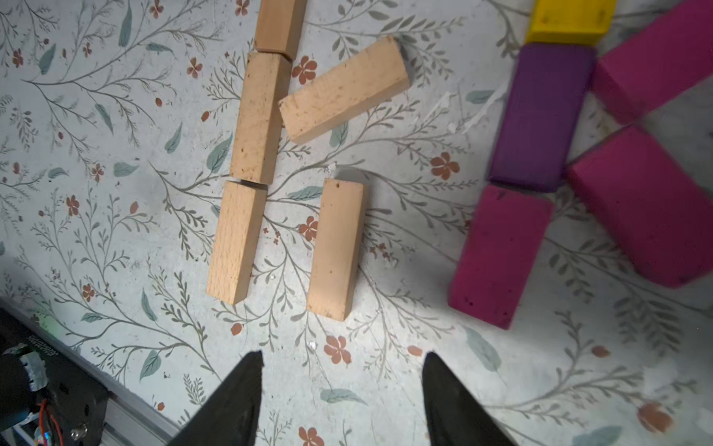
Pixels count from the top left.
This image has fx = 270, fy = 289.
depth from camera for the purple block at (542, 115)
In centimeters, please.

12.4 centimeters

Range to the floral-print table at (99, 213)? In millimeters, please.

226 millimeters

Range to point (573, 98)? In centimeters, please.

12.1 centimeters

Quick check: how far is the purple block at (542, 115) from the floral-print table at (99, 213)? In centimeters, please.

33.2 centimeters

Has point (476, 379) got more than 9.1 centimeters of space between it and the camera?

yes

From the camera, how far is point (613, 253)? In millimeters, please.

132 millimeters

